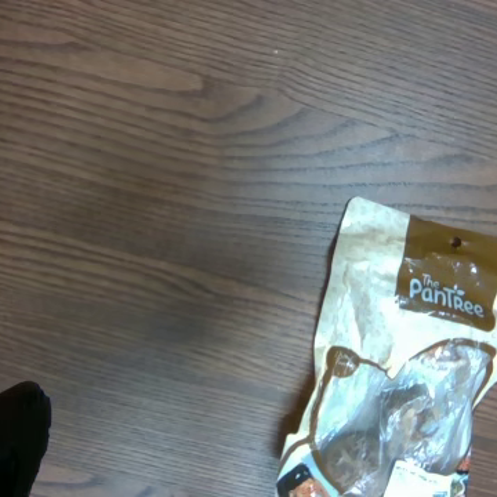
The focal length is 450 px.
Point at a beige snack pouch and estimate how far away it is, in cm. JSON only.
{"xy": [438, 296], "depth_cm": 29.0}
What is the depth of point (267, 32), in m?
0.286
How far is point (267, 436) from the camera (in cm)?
32.0
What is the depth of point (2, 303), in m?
0.297
